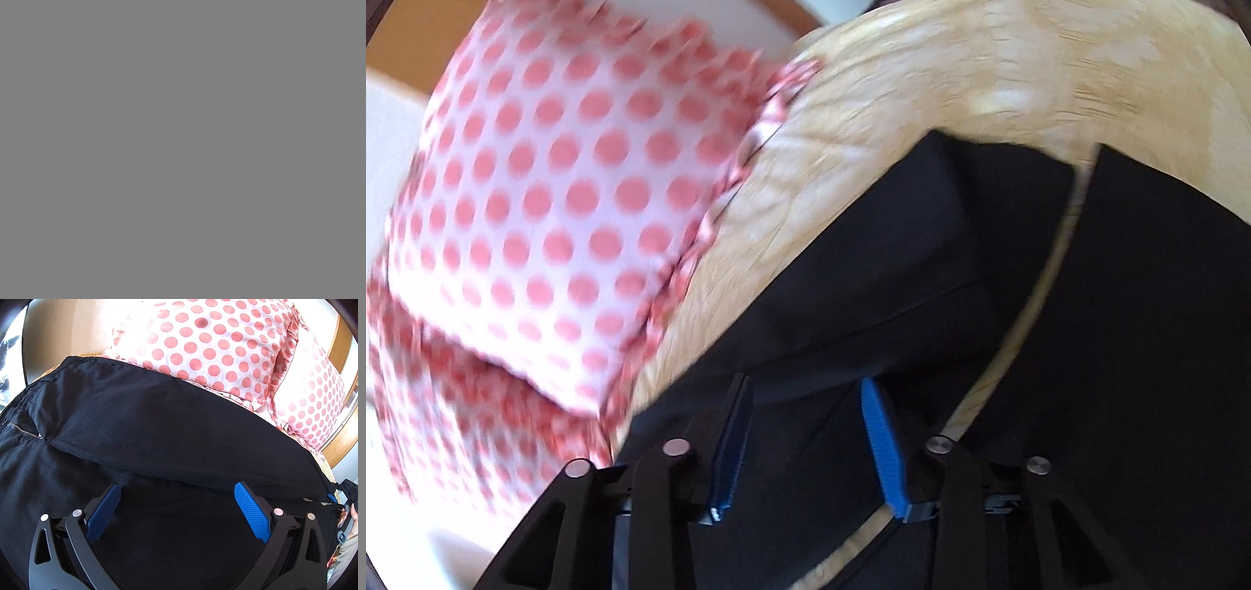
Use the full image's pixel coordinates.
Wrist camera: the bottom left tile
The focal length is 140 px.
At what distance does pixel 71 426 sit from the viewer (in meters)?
0.113

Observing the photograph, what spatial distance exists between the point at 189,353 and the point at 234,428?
0.189 m

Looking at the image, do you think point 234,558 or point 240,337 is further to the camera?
point 240,337

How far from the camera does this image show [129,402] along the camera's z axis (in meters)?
0.152

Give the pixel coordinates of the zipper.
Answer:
(23, 431)

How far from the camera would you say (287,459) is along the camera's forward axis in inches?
7.04

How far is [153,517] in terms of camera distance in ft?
0.315

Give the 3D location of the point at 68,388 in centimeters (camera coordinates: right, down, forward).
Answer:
(-16.7, -8.7, 14.8)

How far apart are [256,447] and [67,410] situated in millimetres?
254

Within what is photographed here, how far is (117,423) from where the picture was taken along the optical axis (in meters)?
0.123

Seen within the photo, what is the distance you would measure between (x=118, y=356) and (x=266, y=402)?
0.408m

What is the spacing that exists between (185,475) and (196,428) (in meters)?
0.062

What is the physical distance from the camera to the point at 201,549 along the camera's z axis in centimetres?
8.8

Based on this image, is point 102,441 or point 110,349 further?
point 110,349

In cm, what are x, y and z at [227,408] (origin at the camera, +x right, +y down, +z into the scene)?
(8.2, -6.1, 21.6)

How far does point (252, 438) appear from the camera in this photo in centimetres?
18.1

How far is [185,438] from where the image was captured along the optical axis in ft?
0.469

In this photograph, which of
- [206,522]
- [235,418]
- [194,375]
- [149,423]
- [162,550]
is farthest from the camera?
[194,375]
